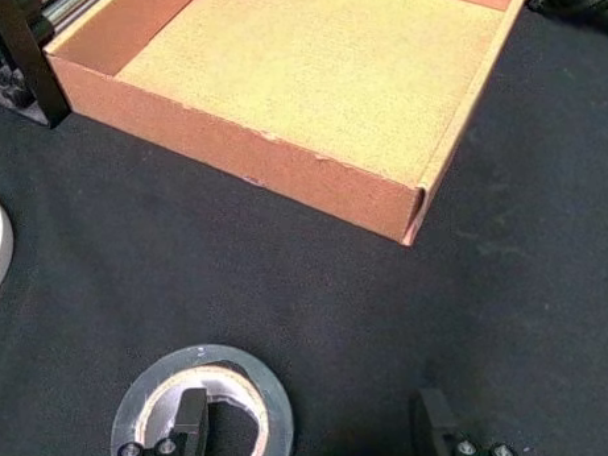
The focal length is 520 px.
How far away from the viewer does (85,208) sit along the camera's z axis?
0.815 ft

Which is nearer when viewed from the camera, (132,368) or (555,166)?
(132,368)

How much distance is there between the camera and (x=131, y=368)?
7.96 inches

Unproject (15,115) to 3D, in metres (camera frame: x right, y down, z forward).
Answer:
(-0.161, -0.063, 0.287)

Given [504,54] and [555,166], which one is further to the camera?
[504,54]

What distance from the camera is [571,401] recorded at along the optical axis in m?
0.193

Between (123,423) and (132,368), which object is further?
(132,368)

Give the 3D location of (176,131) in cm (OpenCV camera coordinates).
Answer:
(-6.2, -4.7, 25.3)

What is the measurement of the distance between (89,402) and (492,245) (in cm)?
18.1

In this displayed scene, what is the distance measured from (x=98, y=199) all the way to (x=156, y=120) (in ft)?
0.157

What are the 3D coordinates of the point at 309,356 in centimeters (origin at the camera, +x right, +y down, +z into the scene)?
(0.2, 5.1, 20.4)

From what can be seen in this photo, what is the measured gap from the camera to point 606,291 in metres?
0.219

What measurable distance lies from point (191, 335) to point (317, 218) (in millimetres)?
79

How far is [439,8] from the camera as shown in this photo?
336mm

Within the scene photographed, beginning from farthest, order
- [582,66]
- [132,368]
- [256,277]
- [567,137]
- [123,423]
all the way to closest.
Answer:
[582,66]
[567,137]
[256,277]
[132,368]
[123,423]

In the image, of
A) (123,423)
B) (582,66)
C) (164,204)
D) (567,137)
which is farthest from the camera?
(582,66)

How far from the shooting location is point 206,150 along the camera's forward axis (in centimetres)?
25.4

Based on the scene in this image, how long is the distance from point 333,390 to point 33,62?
20.8 centimetres

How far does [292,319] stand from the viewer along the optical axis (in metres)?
0.214

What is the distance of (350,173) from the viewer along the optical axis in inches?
8.41

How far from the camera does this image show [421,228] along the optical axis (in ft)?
0.786

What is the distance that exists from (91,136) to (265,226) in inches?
4.44

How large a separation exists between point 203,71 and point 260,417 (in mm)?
204
